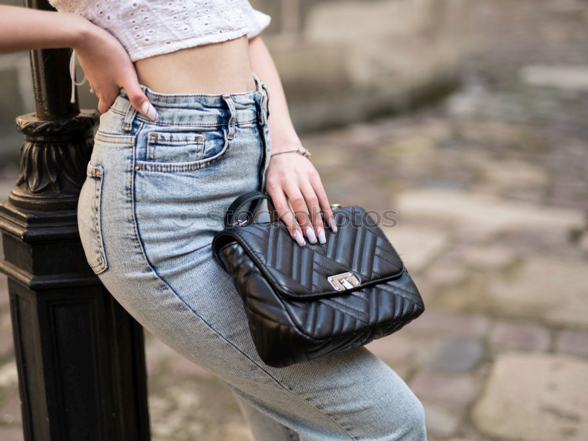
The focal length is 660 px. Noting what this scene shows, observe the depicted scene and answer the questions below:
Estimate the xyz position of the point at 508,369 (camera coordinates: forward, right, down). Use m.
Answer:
(2.60, 0.83, 0.58)

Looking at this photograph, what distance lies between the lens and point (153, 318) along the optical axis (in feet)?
3.82

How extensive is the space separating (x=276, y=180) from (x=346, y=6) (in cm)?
498

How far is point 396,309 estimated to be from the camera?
1180 millimetres

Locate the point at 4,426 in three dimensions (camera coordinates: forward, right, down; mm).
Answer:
(2287, -1002, 713)

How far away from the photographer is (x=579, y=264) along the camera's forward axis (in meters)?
3.43

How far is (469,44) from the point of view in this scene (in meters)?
10.8

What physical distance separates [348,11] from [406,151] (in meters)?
1.47

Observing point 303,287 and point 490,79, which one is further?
point 490,79

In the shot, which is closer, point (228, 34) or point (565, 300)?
point (228, 34)

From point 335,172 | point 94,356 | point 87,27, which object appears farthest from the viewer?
point 335,172

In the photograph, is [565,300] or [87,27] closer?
[87,27]

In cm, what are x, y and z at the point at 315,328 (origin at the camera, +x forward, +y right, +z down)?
(108, 3, 18)

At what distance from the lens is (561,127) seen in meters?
5.99

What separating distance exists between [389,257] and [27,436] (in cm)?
99

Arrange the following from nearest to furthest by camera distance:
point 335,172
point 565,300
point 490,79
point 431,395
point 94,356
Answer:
1. point 94,356
2. point 431,395
3. point 565,300
4. point 335,172
5. point 490,79

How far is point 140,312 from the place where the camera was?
3.85ft

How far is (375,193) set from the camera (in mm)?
4434

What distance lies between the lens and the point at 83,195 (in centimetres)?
117

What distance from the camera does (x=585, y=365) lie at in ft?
8.54

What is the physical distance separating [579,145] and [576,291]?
2.64 meters

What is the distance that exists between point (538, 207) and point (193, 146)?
11.5 feet

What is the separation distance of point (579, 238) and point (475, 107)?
338 centimetres
